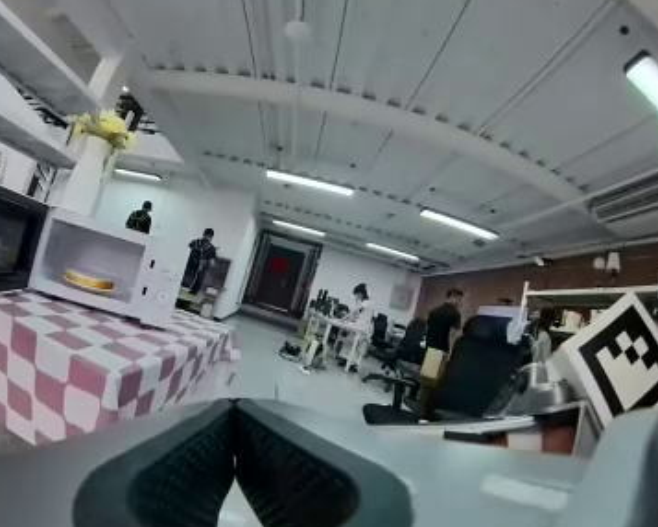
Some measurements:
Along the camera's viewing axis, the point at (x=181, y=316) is 1.0 m out.
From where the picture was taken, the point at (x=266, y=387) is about 2.6 m away.
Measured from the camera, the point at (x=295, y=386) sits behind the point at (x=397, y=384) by 1.1 m.
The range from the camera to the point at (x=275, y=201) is 5.0 m.
